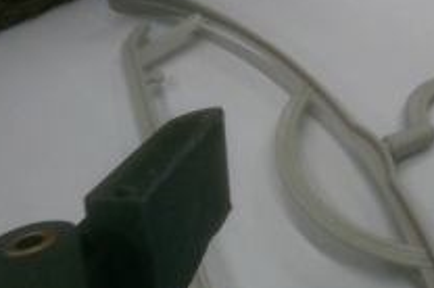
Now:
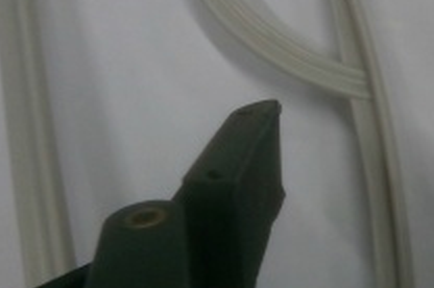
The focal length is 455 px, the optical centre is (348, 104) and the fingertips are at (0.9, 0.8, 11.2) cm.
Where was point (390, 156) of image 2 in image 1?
out of view
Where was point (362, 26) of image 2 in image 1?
[416, 218]
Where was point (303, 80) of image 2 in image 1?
[385, 260]
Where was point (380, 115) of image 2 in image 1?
out of view
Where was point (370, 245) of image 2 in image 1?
out of view
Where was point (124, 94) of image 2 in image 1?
out of view
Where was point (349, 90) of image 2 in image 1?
[417, 262]
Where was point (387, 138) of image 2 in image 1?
out of view
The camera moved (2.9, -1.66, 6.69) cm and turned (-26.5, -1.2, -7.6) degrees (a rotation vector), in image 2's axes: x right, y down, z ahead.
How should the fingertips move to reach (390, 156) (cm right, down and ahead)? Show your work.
In image 1: out of view, so can't triangulate
Depth ≈ 12.0 cm
Right of the camera = (x - centre x) × depth / focal length = (390 - 348) × 12.0 / 455 = 1.1 cm
Down from the camera = (y - centre y) × depth / focal length = (156 - 104) × 12.0 / 455 = 1.4 cm
Offset = (right, down, depth) - fingertips = (1.1, 1.4, 12.0) - (0.9, 0.8, 11.2) = (0.2, 0.6, 0.8) cm
Would the fingertips close on that exact spot? maybe
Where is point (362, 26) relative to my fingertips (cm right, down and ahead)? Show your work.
In image 1: (416, 218)
Lens distortion: small
Without the rotation = (416, 218) rotated by (26.5, 1.2, 7.6) degrees = (424, 13)
Disparity in x = 424 - 362 = 62 px
Pixels from centre = 424 - 348 = 76 px
Depth = (focal length × move right - pixels from centre × move ahead) / disparity = (455 × 2.9 - 76 × 6.69) / 62 = (1319.5 - 508.44) / 62 = 811.06 / 62 = 13.1 cm
Right of the camera = (x - centre x) × depth / focal length = (362 - 348) × 13.1 / 455 = 0.4 cm
Down from the camera = (y - centre y) × depth / focal length = (26 - 104) × 13.1 / 455 = -2.2 cm
Offset = (right, down, depth) - fingertips = (0.4, -2.2, 13.1) - (0.9, 0.8, 11.2) = (-0.5, -3.0, 1.9) cm
Would the fingertips close on that exact spot? no
